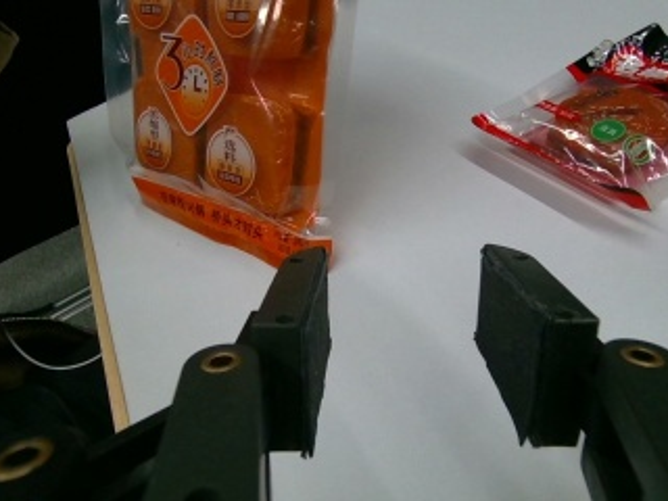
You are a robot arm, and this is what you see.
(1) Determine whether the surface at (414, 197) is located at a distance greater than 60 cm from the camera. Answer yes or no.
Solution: No
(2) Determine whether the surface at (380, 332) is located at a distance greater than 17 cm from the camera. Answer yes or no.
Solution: Yes
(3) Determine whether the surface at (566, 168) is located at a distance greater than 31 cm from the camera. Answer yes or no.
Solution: No
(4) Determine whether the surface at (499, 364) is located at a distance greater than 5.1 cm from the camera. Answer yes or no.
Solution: Yes
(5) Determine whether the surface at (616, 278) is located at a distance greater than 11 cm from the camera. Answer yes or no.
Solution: Yes
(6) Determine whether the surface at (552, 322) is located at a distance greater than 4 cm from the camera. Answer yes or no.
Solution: Yes
